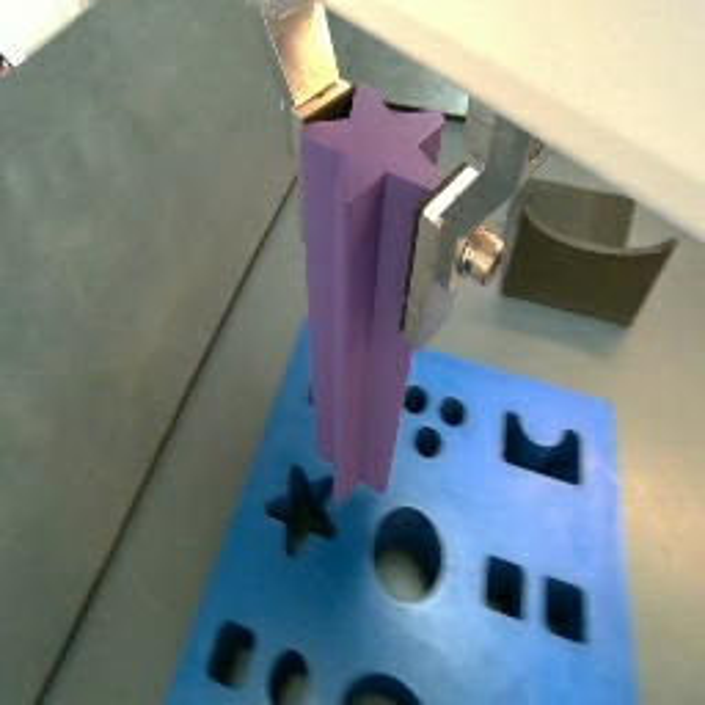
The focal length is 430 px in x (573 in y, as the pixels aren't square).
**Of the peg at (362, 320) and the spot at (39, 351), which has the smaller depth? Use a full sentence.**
The nearer to the camera, of the peg at (362, 320) and the spot at (39, 351), is the peg at (362, 320).

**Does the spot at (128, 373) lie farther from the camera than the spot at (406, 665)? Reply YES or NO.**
YES.

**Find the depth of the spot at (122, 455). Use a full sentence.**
The spot at (122, 455) has a depth from the camera of 32 centimetres.

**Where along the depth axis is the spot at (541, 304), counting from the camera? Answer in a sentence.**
The distance between the camera and the spot at (541, 304) comes out to 42 centimetres.

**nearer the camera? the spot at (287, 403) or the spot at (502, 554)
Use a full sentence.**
Depth-wise, of the spot at (287, 403) and the spot at (502, 554), the nearer is the spot at (502, 554).

